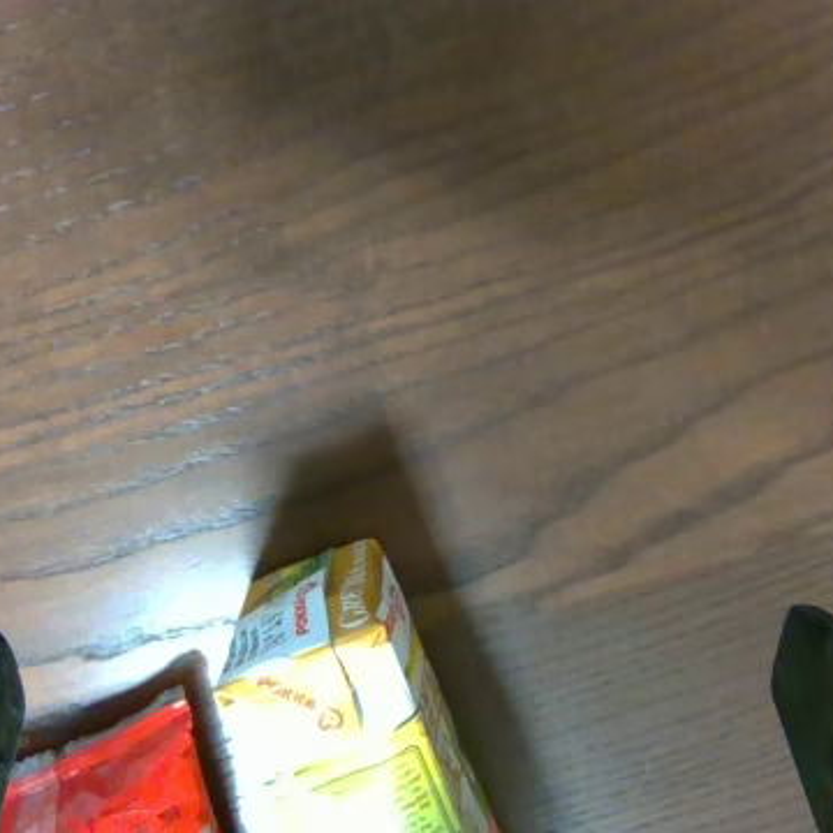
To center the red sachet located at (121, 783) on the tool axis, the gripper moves 6.6 centimeters left and 9.3 centimeters down.
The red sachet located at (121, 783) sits 12.9 centimeters from the gripper's fingertips.
